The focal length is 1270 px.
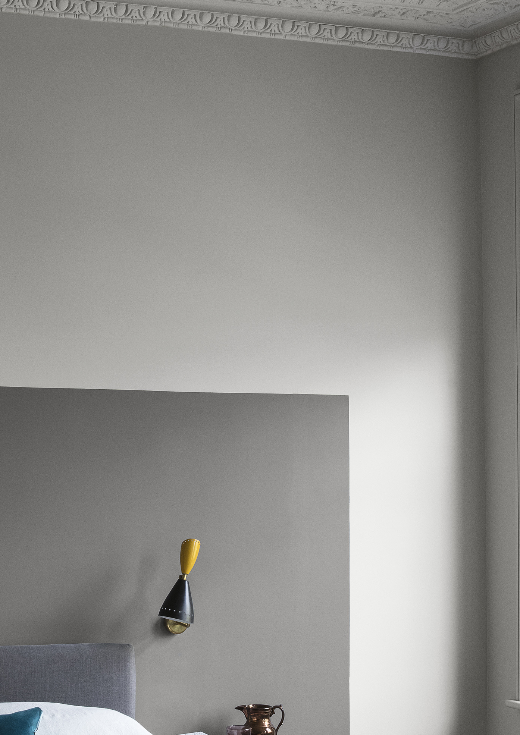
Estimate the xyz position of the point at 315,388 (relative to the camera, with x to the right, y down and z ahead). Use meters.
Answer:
(0.20, 0.08, 4.70)

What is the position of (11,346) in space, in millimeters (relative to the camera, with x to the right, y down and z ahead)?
(-844, -69, 4313)

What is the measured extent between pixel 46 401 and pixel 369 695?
1618 mm

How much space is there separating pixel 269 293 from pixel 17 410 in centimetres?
101

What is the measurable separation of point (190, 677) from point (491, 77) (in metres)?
2.52

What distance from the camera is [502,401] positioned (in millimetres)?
4829

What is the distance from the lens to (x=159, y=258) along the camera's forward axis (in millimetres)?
4524

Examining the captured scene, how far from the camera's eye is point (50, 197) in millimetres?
4410

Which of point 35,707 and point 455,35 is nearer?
point 35,707

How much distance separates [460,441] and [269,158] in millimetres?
1282

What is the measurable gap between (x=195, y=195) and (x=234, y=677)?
1.73m

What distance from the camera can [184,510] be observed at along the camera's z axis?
4.48 metres

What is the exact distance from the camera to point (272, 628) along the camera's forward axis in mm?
4551

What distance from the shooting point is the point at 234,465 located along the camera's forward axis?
4.57 metres

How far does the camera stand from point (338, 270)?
4.76m

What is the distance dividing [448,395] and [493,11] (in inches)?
54.9

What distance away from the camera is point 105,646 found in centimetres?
427

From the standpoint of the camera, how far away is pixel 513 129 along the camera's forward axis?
483 centimetres

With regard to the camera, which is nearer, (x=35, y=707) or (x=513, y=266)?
(x=35, y=707)

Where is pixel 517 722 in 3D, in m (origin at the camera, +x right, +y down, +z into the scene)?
(0.95, 1.31, 4.64)

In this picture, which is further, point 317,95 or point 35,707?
point 317,95
